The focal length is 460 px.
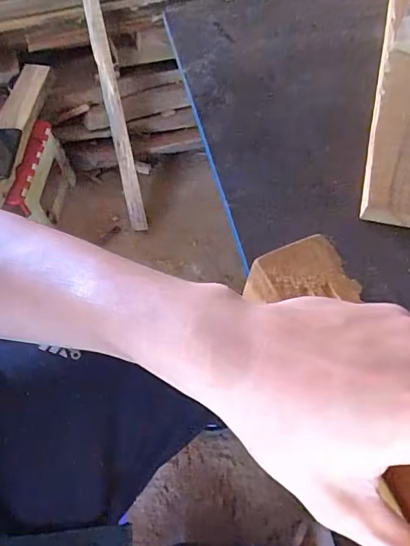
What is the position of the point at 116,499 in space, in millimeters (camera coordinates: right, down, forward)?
(-82, 206, 407)

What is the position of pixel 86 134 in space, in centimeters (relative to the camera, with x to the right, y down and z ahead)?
(-31.7, -36.5, 118.1)

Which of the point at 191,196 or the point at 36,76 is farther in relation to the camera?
the point at 191,196

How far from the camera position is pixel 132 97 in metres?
1.230

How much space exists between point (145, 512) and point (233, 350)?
84.0cm

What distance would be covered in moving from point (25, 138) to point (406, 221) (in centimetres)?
100.8

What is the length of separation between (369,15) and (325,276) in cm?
32.7

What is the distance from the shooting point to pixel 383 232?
332 mm

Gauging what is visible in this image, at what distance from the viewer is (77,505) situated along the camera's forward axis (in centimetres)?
39.6

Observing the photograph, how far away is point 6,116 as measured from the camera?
3.568 feet

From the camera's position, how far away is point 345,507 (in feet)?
0.599

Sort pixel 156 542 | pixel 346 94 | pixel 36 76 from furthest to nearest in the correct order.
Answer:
pixel 36 76 → pixel 156 542 → pixel 346 94

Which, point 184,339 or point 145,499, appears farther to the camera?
point 145,499

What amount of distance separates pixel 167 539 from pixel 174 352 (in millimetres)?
826

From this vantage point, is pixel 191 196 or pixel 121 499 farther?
pixel 191 196

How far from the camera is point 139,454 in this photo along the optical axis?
1.402 feet

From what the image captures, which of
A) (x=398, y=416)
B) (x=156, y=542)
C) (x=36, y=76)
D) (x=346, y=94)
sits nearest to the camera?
(x=398, y=416)

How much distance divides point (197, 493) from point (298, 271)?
0.789m

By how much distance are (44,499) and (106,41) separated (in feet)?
3.509

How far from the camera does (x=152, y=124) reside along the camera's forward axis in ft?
4.048

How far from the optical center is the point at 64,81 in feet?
3.821

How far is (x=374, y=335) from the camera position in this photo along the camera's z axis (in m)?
0.195

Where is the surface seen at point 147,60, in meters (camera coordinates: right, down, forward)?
(-0.156, -0.550, 1.181)
